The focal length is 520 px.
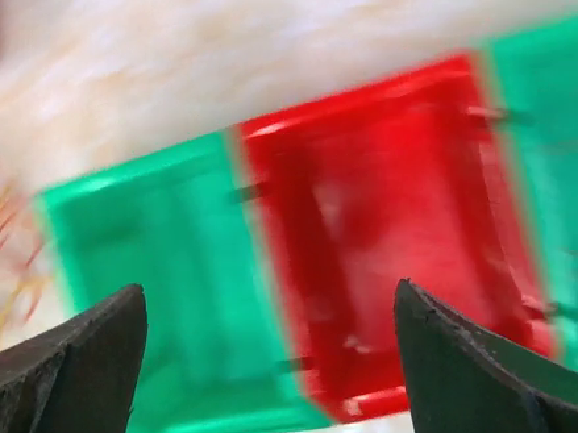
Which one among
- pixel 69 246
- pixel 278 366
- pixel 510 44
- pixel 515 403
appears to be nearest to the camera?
pixel 515 403

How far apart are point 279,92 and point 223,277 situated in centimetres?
12.5

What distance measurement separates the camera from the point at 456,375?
0.099 metres

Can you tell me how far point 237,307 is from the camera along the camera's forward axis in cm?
34.2

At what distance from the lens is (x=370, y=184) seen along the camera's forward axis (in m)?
0.308

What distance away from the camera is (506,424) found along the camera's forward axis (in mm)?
78

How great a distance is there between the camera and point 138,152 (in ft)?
1.152

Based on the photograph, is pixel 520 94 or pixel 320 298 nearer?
pixel 520 94

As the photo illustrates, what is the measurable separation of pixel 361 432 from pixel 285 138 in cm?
20.2

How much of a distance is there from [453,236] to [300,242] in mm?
92

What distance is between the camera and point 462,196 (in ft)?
0.968

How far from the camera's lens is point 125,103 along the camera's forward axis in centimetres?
35.0

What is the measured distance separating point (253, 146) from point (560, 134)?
0.171 m

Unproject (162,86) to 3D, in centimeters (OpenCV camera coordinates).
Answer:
(-8.4, -8.7, 34.3)

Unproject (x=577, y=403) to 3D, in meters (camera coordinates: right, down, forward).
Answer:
(0.039, 0.025, 0.069)

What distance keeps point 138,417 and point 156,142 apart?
17.6 centimetres

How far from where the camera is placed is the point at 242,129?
0.250 m

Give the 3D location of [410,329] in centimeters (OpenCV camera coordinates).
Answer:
(3.1, 2.9, 13.3)

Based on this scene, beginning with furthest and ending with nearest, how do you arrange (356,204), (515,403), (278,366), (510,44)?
(278,366) > (356,204) > (510,44) > (515,403)

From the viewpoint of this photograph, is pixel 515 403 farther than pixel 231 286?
No

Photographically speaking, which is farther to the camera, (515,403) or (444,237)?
(444,237)

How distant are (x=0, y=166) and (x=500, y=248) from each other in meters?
0.346

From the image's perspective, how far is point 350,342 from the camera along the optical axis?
1.011 ft
